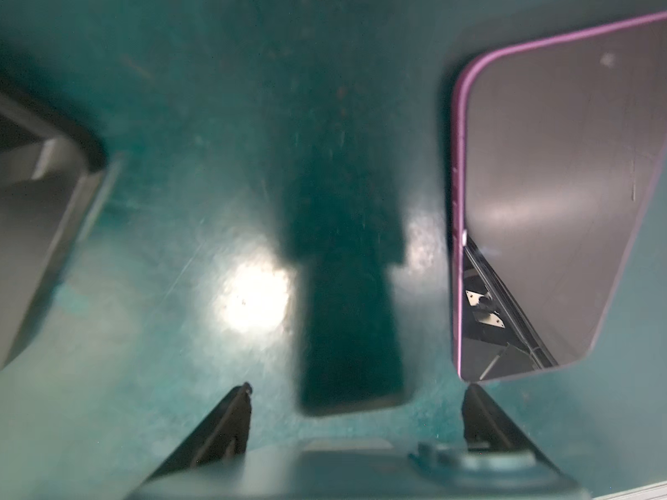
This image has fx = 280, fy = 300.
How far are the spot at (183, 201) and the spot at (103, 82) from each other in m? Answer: 0.036
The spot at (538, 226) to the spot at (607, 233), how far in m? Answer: 0.032
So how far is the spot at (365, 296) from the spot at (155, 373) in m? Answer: 0.109
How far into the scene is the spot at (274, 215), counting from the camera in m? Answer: 0.105
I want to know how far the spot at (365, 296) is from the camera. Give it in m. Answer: 0.125
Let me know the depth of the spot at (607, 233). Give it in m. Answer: 0.104
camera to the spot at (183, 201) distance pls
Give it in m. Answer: 0.102
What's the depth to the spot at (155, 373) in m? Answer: 0.145
